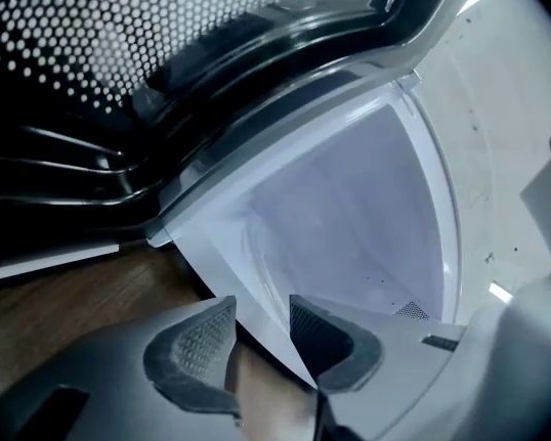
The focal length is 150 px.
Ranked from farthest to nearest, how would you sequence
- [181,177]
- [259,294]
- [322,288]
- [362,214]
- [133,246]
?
[322,288], [362,214], [259,294], [133,246], [181,177]

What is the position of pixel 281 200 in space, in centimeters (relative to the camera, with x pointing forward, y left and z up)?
(37.1, -1.4, 4.9)

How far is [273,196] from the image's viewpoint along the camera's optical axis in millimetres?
368

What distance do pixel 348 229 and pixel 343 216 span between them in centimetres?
3.7

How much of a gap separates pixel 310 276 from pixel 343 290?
0.326 feet

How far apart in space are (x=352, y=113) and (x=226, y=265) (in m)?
0.14

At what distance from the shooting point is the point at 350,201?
325 millimetres

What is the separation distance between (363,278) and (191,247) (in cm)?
34.6

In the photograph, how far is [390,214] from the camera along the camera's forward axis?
0.22m

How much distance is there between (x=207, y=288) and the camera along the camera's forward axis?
0.454ft

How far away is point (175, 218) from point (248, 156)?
65mm

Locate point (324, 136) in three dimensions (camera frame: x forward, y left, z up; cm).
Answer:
(9.8, -3.4, 5.8)

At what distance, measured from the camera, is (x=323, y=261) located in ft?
1.29

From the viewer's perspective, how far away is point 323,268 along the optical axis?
395mm

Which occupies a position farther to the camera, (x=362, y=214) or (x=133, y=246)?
(x=362, y=214)

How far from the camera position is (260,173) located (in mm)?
100

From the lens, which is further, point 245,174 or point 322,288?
point 322,288

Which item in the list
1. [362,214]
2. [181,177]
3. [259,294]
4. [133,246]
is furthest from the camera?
[362,214]

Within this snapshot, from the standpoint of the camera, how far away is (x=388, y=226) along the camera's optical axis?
0.24 m

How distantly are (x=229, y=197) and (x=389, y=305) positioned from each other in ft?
1.00

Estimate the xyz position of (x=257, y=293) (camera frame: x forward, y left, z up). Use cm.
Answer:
(12.1, 1.4, -6.0)

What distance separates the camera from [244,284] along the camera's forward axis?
114mm

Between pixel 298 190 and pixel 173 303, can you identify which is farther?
pixel 298 190
